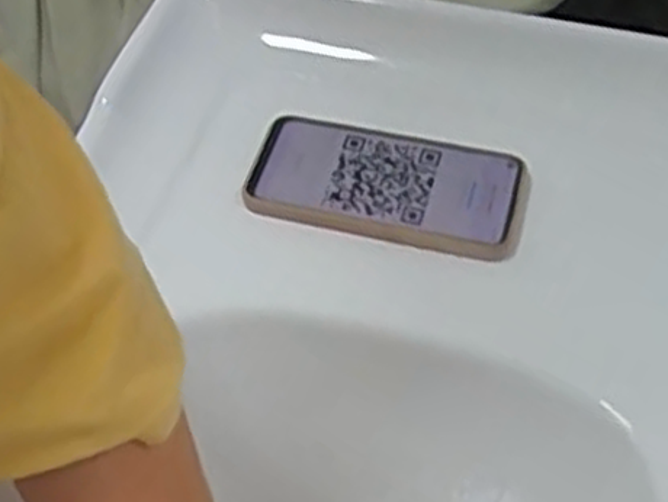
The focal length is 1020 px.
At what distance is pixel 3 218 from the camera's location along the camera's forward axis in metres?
0.31

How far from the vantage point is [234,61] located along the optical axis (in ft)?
2.16

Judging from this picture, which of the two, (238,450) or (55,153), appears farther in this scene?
(238,450)

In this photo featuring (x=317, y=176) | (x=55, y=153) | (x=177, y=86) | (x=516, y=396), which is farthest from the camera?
(x=177, y=86)

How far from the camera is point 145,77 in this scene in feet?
2.30

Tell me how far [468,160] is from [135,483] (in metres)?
0.31

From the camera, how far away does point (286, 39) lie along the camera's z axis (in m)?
0.64

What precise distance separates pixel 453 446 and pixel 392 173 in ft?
0.55

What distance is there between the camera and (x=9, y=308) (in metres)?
0.32

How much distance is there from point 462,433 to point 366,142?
7.40 inches

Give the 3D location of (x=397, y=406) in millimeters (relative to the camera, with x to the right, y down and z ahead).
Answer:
(32, 80, 528)

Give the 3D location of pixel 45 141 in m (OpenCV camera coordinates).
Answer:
(-0.094, -0.036, 0.330)

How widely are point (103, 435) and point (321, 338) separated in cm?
21.5

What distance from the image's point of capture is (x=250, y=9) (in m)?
0.64

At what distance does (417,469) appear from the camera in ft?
1.71

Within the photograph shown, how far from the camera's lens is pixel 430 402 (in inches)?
20.64

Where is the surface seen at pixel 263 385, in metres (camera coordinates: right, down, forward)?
(-0.038, 0.072, 0.543)

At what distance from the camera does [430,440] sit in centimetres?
52.1

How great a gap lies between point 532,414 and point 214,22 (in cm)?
32.3

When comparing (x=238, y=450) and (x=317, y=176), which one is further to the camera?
(x=317, y=176)

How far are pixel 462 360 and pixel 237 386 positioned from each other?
0.12 meters

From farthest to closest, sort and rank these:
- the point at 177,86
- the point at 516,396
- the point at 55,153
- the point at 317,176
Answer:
the point at 177,86
the point at 317,176
the point at 516,396
the point at 55,153

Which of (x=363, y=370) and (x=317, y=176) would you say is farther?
(x=317, y=176)
